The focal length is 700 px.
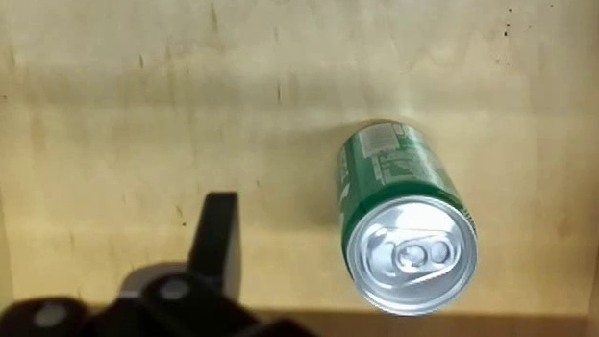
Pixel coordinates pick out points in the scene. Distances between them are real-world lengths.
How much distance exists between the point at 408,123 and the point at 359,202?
0.318 feet

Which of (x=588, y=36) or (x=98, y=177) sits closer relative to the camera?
(x=588, y=36)

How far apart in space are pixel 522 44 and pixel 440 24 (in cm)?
4.4

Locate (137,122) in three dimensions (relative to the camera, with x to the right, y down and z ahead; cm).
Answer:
(-8.9, -2.5, 38.2)

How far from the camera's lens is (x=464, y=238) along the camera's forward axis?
28.7 cm

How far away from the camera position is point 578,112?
0.37 meters

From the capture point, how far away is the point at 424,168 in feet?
1.01

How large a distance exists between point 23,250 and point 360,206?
226 millimetres

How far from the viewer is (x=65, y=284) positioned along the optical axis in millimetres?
421

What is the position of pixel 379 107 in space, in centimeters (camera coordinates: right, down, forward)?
(4.3, -3.3, 37.4)

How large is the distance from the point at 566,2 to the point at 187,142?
0.21 meters

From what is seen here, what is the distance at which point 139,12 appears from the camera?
36.0 cm

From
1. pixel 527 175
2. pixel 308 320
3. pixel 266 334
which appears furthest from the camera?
pixel 308 320

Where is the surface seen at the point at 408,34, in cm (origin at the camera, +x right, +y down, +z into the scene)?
(5.6, -6.9, 35.9)

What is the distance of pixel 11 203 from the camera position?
40.3 centimetres

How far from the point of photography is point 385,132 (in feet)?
1.16

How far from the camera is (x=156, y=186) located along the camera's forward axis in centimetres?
39.6

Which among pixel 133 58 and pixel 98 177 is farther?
pixel 98 177

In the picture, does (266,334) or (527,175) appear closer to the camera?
(266,334)

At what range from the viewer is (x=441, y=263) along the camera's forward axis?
0.29 metres

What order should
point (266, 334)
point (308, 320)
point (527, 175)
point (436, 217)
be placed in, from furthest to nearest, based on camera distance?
1. point (308, 320)
2. point (527, 175)
3. point (436, 217)
4. point (266, 334)

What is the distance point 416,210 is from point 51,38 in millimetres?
214

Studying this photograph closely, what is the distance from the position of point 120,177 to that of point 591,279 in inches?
10.83
